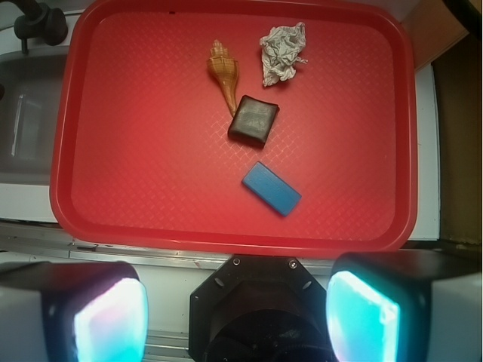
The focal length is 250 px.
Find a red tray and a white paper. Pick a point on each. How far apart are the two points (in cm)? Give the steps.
Red tray: at (152, 227), depth ≈ 27.9 cm
White paper: at (283, 53), depth ≈ 26.4 cm
Difference across the image ≈ 23.9 cm
Depth difference = 27.9 − 26.4 = 1.5 cm
Distance = √(difference across the image² + depth difference²) = √(23.9² + 1.5²) = 23.9 cm
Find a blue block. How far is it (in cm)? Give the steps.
Location: (272, 189)
Edge pixels: (250, 171), (293, 207)
Apparent span = √((293 − 250)² + (207 − 171)²) = 56 px
Real span ≈ 6.1 cm
Distance = focal length × real span / apparent span = 250 × 6.1 / 56 = 27.2 cm
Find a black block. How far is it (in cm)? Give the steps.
Location: (254, 121)
Edge pixels: (244, 142), (260, 101)
Apparent span = √((260 − 244)² + (142 − 101)²) = 44 px
Real span ≈ 4.6 cm
Distance = focal length × real span / apparent span = 250 × 4.6 / 44 = 26.1 cm
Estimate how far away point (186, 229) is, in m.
0.278
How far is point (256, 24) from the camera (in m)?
0.296
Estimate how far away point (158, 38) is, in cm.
29.5
